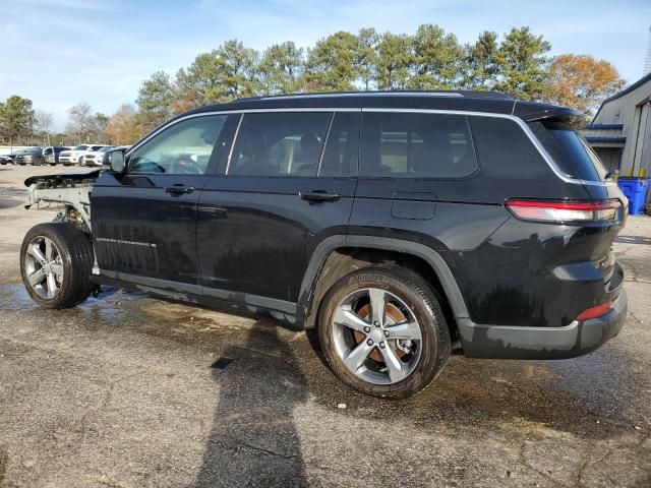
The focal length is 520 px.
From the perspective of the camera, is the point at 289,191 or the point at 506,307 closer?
the point at 506,307

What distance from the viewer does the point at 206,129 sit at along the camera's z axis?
415cm

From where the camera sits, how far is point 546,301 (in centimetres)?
287

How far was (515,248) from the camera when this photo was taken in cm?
286

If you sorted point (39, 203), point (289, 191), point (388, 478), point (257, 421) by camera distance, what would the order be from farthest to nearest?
point (39, 203) → point (289, 191) → point (257, 421) → point (388, 478)

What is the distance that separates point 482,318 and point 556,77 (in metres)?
60.6

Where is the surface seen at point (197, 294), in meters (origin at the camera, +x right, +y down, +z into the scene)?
(-0.99, 0.39, 4.04)

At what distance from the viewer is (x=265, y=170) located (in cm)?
376

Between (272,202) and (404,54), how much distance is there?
171ft

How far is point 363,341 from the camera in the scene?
3369 millimetres

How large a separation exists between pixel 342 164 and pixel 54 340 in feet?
9.18

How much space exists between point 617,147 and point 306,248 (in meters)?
24.3

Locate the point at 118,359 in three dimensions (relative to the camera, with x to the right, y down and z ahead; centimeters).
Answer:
(-155, 87, 390)

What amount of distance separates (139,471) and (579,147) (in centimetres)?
303

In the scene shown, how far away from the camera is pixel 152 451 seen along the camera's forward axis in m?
2.70

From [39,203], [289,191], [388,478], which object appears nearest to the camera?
[388,478]

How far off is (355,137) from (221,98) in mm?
60945

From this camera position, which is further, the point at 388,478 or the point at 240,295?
the point at 240,295

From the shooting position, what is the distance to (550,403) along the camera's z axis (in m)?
3.36

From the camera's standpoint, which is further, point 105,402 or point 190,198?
point 190,198

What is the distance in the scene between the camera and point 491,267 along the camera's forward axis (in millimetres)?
2932

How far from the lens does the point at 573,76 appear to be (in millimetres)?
56812

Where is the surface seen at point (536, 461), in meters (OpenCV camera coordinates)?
(1.09, 1.12, 2.68)
